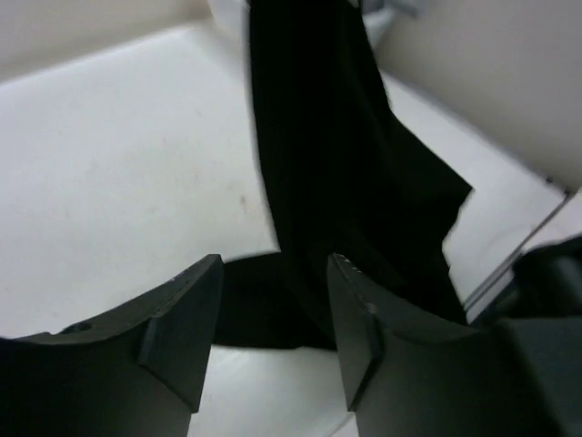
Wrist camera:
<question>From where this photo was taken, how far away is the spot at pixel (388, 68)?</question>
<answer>The spot at pixel (388, 68) sits 67.7 cm from the camera.</answer>
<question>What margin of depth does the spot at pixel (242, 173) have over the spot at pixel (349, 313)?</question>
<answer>Along the depth axis, the spot at pixel (242, 173) lies beyond the spot at pixel (349, 313) by 39.5 cm.</answer>
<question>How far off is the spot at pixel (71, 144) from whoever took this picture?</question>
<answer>The camera depth at the spot at pixel (71, 144) is 50.0 cm.</answer>
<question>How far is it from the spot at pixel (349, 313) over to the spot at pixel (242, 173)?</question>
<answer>In the real scene, the spot at pixel (349, 313) and the spot at pixel (242, 173) are separated by 41.3 cm, point to point.</answer>
